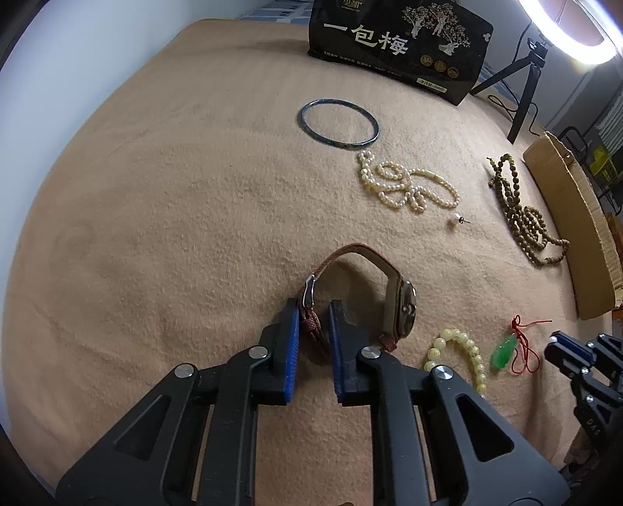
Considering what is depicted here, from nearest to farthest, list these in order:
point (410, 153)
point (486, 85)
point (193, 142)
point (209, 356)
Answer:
point (209, 356) < point (193, 142) < point (410, 153) < point (486, 85)

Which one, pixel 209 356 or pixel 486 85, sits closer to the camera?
pixel 209 356

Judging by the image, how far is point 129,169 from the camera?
0.14 m

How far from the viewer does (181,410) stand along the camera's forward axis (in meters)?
0.05

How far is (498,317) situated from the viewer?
133 millimetres

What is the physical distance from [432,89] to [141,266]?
37.8cm

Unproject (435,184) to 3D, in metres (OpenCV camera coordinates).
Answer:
(0.100, -0.050, 0.173)

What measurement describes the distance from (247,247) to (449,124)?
26.2 cm

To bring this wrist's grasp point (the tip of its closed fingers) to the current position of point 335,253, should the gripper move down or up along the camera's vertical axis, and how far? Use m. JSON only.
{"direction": "up", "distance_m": 0.031}

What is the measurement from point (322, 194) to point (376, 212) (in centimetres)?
3.7

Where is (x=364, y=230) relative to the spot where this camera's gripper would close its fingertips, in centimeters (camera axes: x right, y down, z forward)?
(3.2, -4.4, 1.6)

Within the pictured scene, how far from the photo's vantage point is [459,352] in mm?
122

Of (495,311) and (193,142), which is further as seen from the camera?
(193,142)

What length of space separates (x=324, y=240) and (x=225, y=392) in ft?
0.33

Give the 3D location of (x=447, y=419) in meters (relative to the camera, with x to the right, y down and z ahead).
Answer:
(0.037, 0.047, 0.045)

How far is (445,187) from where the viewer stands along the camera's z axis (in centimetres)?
17.4

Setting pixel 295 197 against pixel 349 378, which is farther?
pixel 295 197

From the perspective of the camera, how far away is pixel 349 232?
144 mm

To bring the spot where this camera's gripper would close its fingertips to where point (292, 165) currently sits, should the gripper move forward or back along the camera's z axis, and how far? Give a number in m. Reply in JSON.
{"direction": "forward", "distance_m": 0.028}

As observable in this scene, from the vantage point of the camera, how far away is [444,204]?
0.540 ft

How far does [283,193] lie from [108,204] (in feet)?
0.44

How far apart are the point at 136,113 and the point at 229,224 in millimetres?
183

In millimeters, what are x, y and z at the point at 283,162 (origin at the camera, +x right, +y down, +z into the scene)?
(-20, -58, 159)

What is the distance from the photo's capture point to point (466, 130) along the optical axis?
228mm

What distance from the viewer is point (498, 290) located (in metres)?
0.14

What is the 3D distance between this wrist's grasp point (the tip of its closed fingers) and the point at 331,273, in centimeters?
2.3

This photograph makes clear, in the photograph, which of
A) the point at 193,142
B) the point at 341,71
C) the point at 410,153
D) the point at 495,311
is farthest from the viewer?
the point at 341,71
